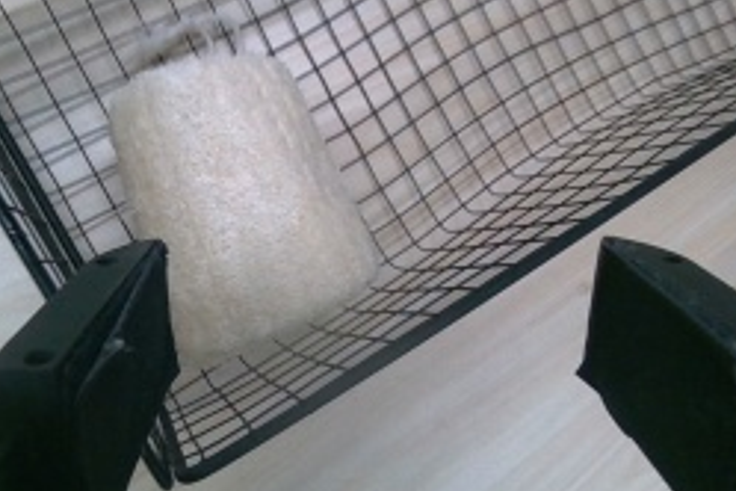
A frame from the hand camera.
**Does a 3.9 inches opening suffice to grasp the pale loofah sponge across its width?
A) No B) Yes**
B

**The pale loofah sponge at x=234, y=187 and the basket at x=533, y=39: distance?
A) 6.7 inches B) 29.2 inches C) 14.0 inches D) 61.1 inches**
A

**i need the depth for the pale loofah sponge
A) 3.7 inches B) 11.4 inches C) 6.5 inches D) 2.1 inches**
C

